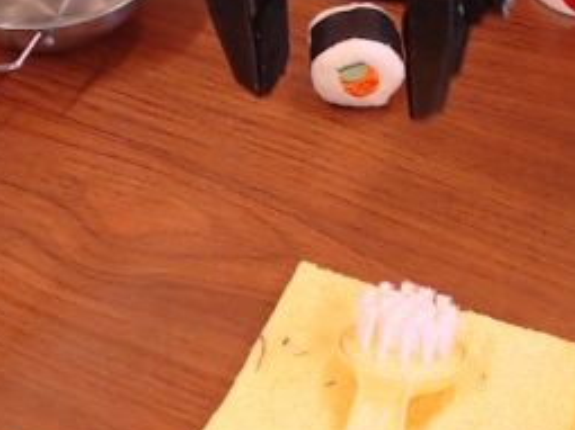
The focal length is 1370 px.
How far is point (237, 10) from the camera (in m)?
0.412
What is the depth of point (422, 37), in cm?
39.5
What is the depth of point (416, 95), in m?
0.412
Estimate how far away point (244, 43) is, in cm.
42.1
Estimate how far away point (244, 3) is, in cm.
40.9
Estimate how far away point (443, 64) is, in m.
0.399
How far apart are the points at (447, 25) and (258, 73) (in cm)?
7.0
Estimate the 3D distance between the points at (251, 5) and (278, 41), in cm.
2.9
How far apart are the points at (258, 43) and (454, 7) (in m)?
0.070
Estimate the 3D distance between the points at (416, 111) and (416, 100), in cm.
0.5
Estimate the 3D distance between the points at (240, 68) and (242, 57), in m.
0.005
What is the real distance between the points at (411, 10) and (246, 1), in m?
0.053
